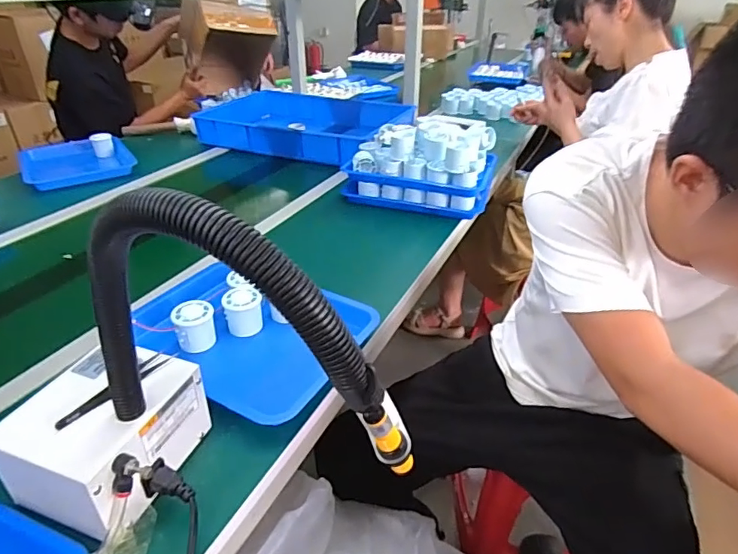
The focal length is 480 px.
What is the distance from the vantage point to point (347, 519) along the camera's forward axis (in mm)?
792

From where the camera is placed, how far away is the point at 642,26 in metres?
1.167

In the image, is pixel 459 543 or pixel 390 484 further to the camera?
pixel 459 543

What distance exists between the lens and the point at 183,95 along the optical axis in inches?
70.66

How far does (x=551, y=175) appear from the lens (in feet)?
2.079

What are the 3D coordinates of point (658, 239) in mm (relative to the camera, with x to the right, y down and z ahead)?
(359, -46, 601)

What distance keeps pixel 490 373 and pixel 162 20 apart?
177.5cm

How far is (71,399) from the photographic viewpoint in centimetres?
48.5

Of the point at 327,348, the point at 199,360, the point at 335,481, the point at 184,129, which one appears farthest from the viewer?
the point at 184,129

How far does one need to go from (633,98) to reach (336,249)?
2.512ft

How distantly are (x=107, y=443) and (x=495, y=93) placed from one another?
1862 mm

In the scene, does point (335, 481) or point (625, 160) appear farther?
point (335, 481)

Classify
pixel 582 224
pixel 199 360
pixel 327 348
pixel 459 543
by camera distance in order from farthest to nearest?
1. pixel 459 543
2. pixel 199 360
3. pixel 582 224
4. pixel 327 348

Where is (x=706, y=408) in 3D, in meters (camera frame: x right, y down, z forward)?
(0.309, 0.120, 0.444)

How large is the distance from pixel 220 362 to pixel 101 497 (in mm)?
296

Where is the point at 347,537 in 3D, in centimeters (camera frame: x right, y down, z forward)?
(-3.3, 39.5, 73.6)

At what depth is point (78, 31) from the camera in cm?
152.0

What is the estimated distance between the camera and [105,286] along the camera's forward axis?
0.392 meters

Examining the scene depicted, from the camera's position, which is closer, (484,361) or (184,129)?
(484,361)

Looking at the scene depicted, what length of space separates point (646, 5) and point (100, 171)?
1.471 m

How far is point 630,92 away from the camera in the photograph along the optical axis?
43.98 inches

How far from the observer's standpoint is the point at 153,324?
0.716 metres

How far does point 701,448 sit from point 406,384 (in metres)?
0.498
